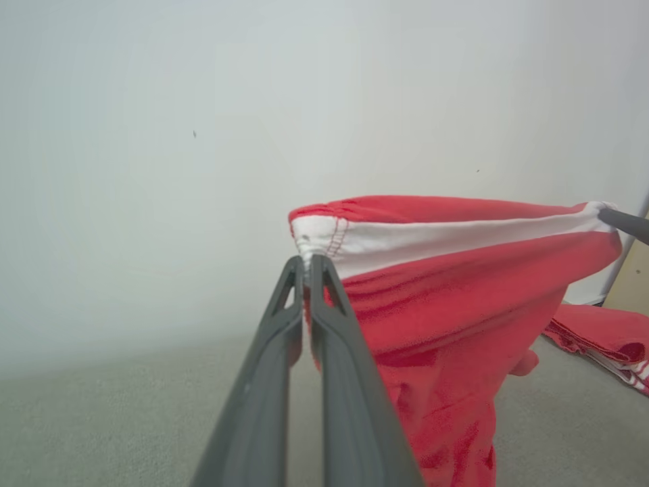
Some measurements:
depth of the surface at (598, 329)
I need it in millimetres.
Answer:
490 mm
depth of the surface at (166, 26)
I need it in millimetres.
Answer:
390 mm
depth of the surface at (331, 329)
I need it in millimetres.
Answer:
78 mm
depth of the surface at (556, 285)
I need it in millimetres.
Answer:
203 mm
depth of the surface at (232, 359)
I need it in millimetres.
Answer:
384 mm
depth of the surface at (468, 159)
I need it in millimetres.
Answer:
702 mm
